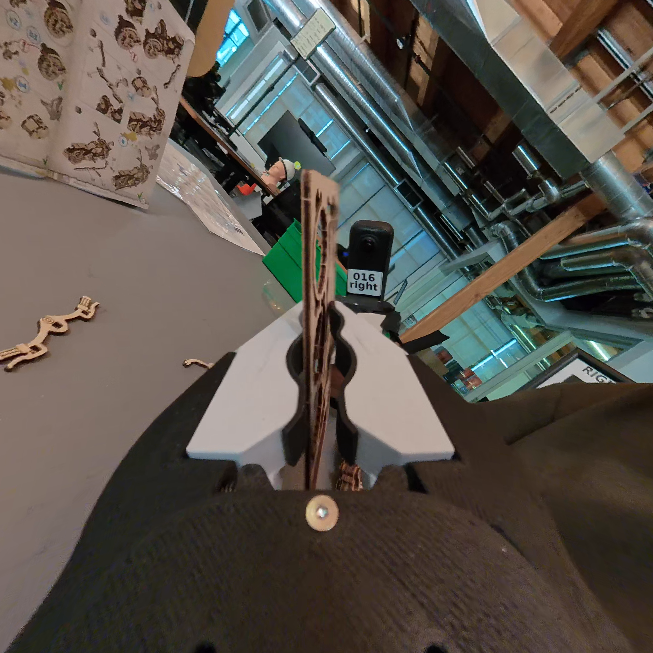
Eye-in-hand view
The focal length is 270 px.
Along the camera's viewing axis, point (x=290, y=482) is 0.20 m out.
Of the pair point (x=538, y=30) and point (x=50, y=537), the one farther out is point (x=538, y=30).
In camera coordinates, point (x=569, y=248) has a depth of 2.54 m.
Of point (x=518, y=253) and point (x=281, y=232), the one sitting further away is point (x=281, y=232).
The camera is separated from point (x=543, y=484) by 0.26 m.
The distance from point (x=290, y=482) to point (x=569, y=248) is 3.37 m.
